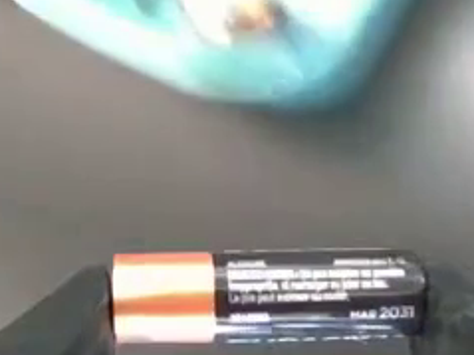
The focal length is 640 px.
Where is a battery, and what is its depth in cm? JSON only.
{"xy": [280, 294], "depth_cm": 9.1}
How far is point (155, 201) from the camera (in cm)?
26.0
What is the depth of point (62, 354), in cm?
7.6
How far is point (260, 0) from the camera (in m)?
0.233
